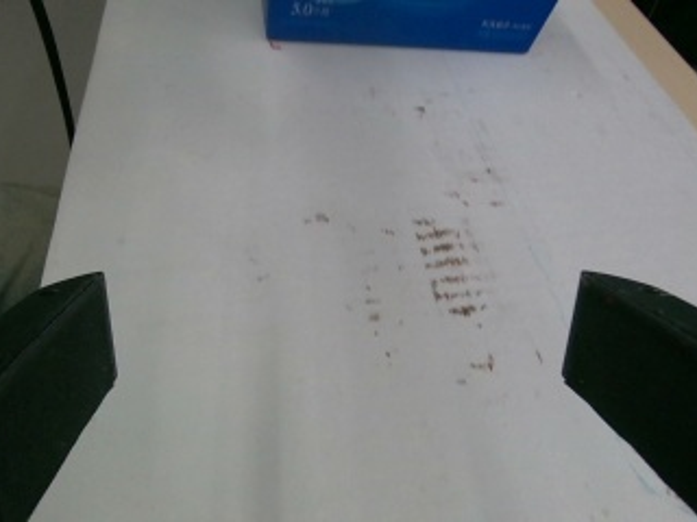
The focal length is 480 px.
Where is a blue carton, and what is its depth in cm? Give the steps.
Location: (445, 25)
Opposite edges: (266, 26), (541, 26)
Apparent size = 541 - 266 = 275 px
Actual size ≈ 24.1 cm
Distance = focal length × actual size / apparent size = 480 × 24.1 / 275 = 42.1 cm
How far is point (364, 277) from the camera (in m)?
0.28
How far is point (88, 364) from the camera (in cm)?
8.3
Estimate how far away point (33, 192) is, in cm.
43.2
